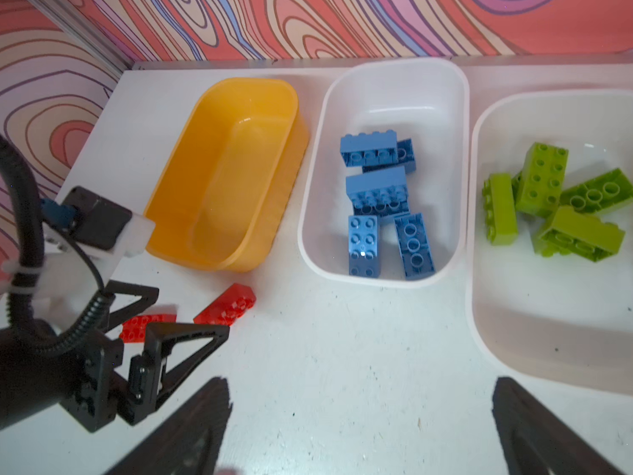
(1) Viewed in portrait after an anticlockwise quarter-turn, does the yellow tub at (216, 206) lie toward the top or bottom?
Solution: Bottom.
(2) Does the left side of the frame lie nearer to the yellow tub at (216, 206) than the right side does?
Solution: Yes.
